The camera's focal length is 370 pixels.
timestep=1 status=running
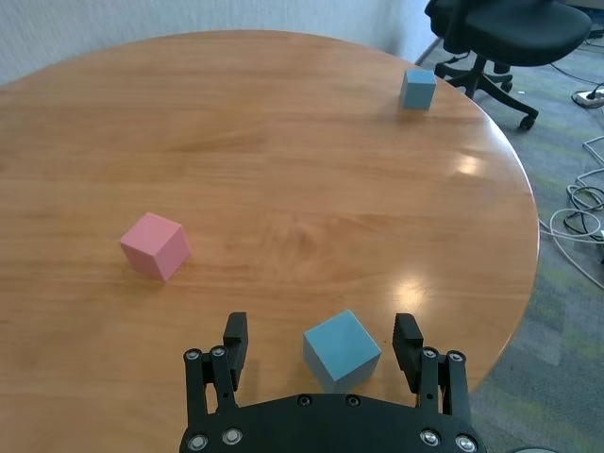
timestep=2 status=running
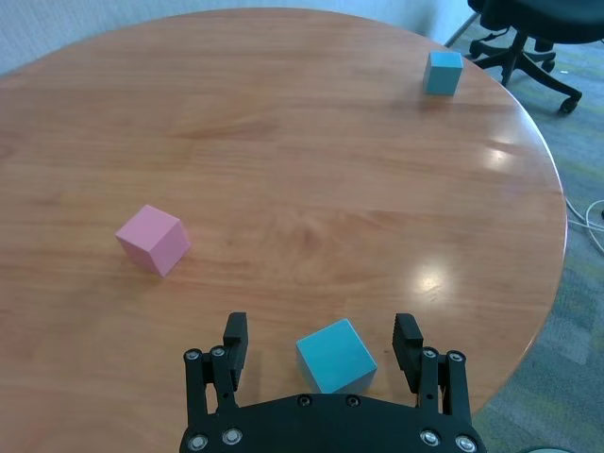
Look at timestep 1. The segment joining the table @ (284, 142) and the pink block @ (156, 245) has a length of 7 in.
